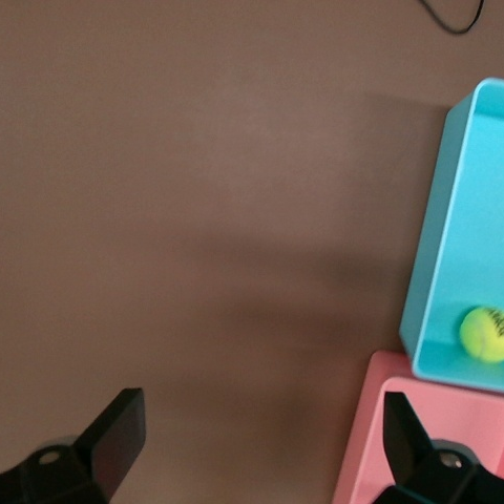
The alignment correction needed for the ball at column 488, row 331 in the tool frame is 24.9 cm to the right and 7.2 cm down.
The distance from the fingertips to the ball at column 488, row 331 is 41.0 cm.
